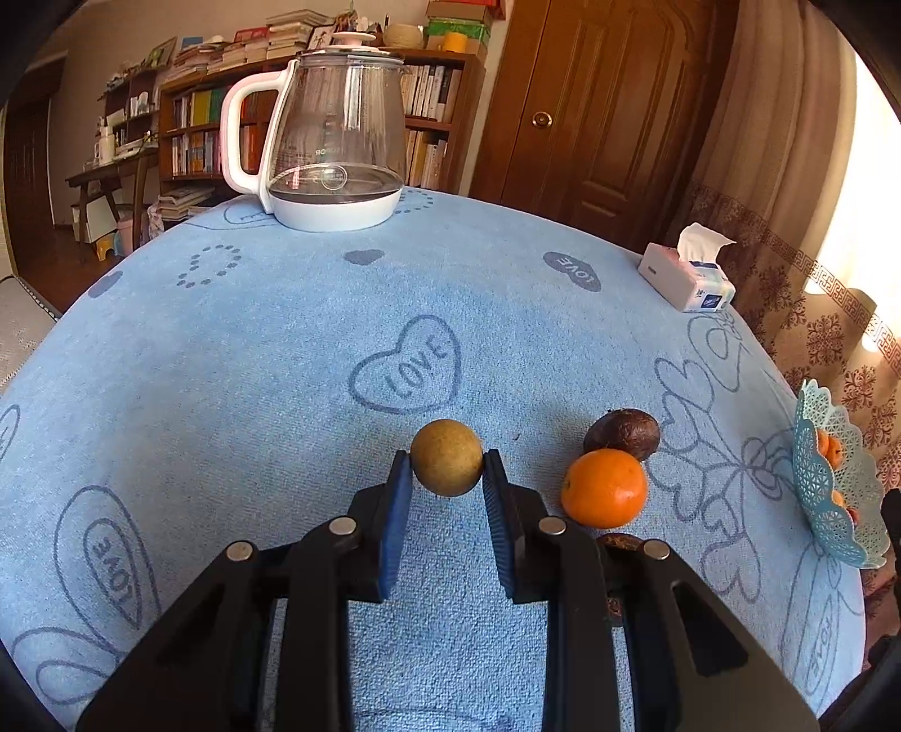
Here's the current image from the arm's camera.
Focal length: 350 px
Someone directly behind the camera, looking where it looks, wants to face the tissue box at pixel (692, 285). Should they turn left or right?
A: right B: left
A: right
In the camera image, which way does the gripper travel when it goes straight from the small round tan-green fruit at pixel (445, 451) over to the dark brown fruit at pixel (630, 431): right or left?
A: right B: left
A: right
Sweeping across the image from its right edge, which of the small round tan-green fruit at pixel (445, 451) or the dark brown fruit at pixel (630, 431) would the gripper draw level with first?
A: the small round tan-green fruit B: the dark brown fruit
B: the dark brown fruit
